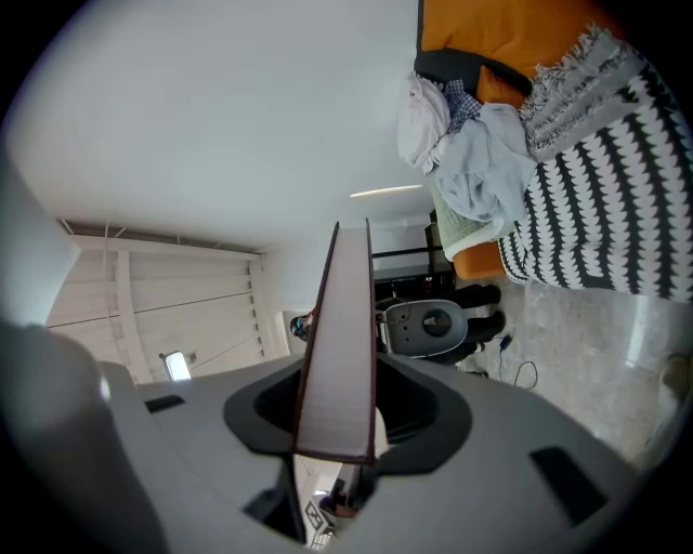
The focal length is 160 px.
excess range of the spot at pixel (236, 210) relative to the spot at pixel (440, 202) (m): 0.540
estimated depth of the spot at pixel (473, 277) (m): 0.551
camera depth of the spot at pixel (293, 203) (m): 1.219
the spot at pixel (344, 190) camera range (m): 1.126
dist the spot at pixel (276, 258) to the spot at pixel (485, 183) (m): 2.641
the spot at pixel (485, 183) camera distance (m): 0.323
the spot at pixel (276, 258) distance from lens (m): 2.509
